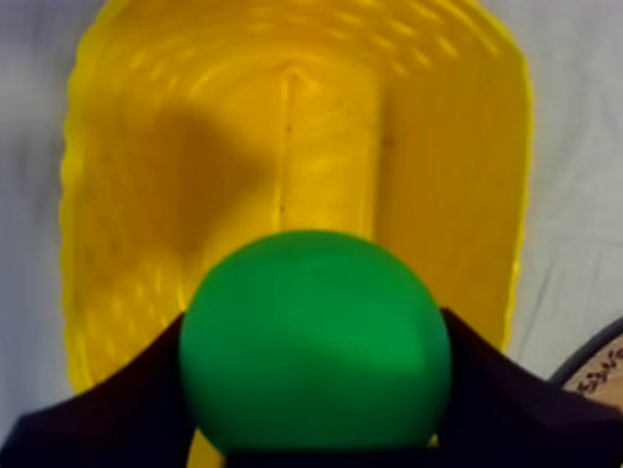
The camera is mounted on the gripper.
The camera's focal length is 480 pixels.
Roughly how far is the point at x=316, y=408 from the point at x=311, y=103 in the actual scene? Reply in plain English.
A straight line from the point at x=316, y=408 to the point at x=311, y=103 would be 218mm long.

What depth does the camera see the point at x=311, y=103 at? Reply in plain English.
The estimated depth of the point at x=311, y=103 from the camera is 280mm.

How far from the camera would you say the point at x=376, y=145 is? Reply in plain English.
Along the camera's viewing axis, the point at x=376, y=145 is 290mm out.

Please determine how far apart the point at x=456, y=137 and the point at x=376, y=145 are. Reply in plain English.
The segment joining the point at x=456, y=137 and the point at x=376, y=145 has a length of 66mm.

